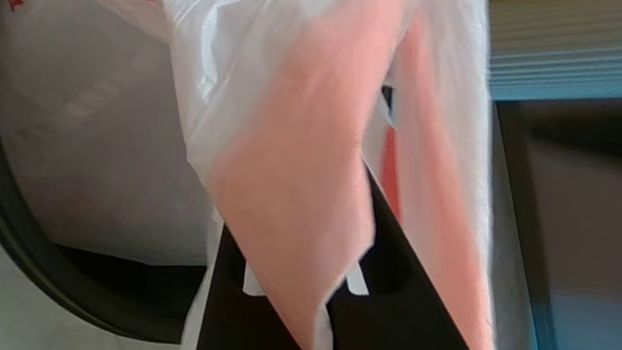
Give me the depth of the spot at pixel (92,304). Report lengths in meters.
0.212 m.
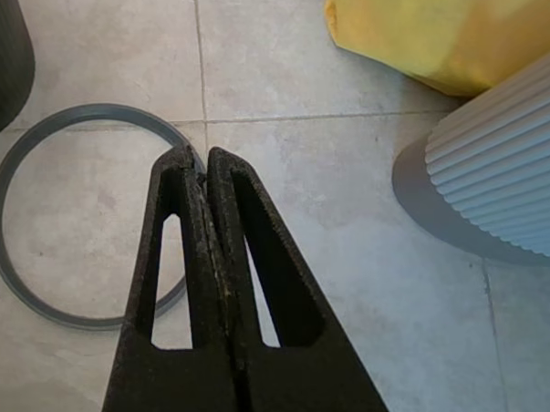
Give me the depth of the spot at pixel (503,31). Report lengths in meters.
0.528 m.
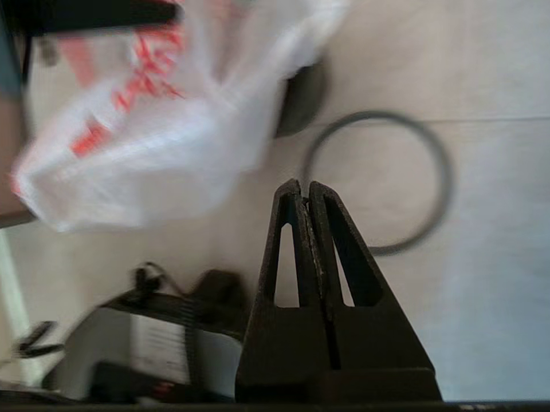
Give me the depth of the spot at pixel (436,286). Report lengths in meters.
0.627 m.
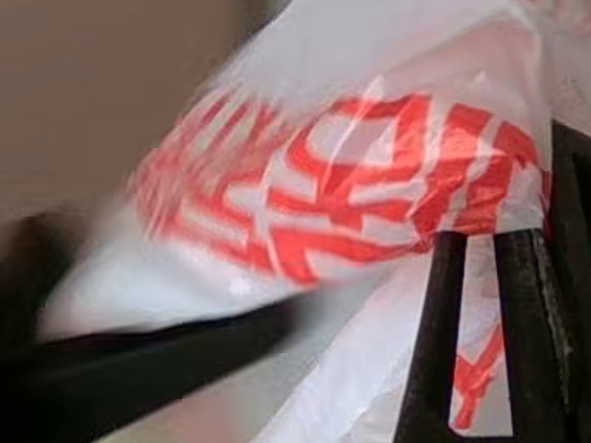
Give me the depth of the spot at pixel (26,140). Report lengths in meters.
0.750 m.
